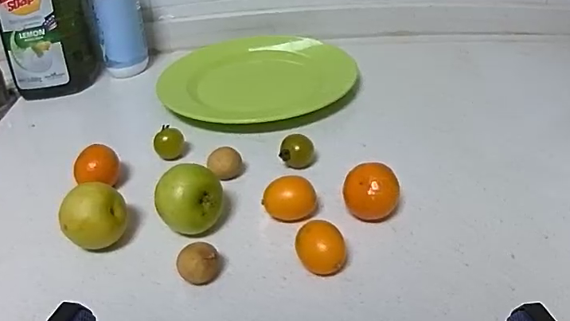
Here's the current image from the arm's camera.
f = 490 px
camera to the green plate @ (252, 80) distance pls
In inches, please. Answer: 21.6in
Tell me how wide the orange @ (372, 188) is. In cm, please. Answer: 4.0cm
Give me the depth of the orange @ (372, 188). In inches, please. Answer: 13.3in
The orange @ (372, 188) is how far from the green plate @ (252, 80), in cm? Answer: 26.0cm
